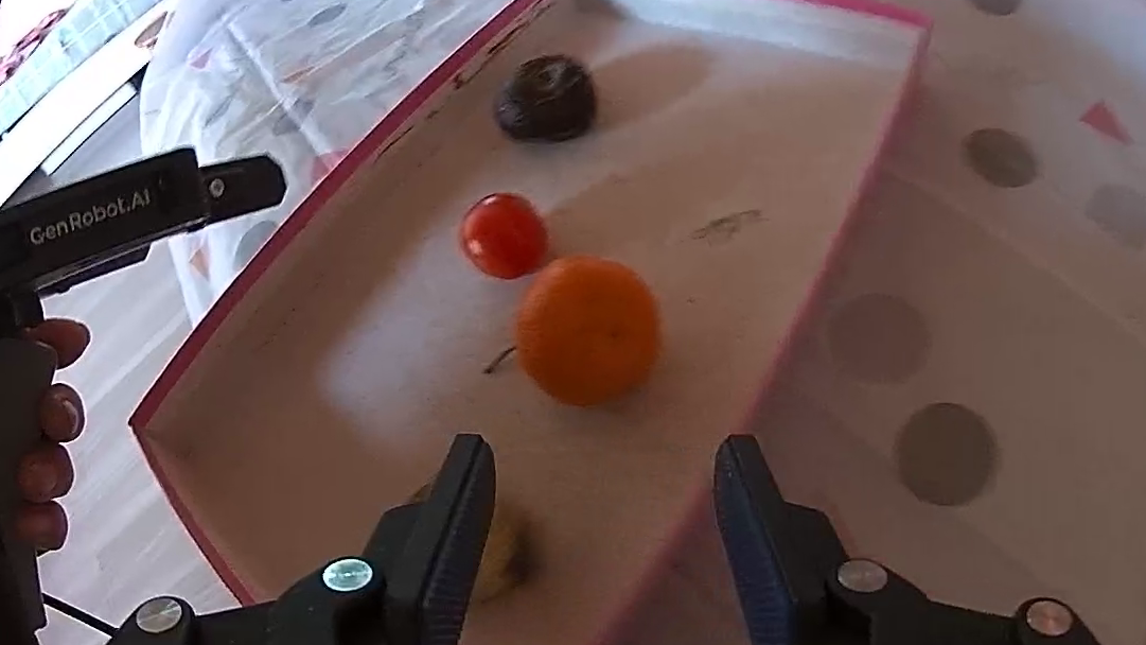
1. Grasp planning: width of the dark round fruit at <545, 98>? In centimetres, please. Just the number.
4
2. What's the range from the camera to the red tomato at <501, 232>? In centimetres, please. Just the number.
21
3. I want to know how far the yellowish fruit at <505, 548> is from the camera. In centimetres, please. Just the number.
16
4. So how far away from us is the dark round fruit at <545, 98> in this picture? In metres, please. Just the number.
0.24
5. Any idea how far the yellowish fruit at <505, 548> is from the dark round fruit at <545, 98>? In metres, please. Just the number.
0.16
